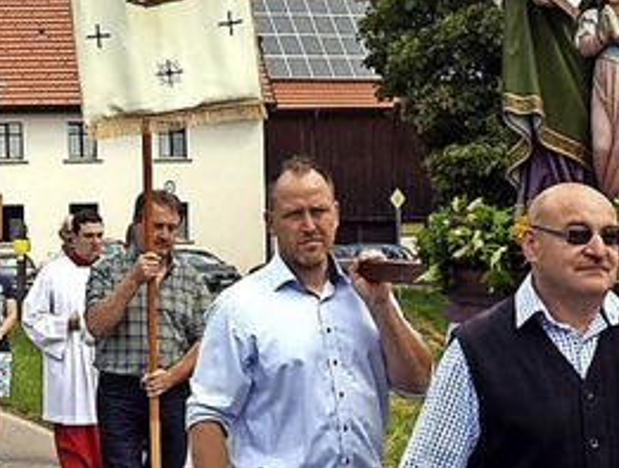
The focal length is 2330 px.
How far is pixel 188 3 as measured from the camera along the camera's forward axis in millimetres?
10410

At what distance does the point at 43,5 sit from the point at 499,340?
7085cm

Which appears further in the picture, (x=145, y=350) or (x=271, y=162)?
(x=271, y=162)

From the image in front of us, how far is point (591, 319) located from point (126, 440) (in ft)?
18.4

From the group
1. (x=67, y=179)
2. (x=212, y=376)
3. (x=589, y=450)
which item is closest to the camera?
(x=589, y=450)

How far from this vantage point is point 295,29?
77484 mm

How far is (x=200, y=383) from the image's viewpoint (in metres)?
6.84

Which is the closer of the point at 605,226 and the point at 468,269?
the point at 605,226

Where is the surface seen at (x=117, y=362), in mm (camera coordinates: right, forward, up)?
(-883, 10761, -589)

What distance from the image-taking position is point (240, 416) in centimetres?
689

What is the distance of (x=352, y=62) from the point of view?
255 feet

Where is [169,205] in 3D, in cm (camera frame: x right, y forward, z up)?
(-64, 1069, 13)

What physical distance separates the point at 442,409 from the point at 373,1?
176 feet

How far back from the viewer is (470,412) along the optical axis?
5.30m

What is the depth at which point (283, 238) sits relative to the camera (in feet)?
22.5

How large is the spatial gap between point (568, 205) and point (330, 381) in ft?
5.41

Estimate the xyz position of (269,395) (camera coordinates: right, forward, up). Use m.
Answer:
(-0.12, 6.84, -0.47)

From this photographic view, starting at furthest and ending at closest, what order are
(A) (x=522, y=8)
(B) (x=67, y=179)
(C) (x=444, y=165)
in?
(B) (x=67, y=179) → (C) (x=444, y=165) → (A) (x=522, y=8)

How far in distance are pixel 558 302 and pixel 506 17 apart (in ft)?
9.43

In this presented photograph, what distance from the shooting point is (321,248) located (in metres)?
6.82

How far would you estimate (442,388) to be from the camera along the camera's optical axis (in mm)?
5338

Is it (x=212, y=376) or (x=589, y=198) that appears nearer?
(x=589, y=198)

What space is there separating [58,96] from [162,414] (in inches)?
2427
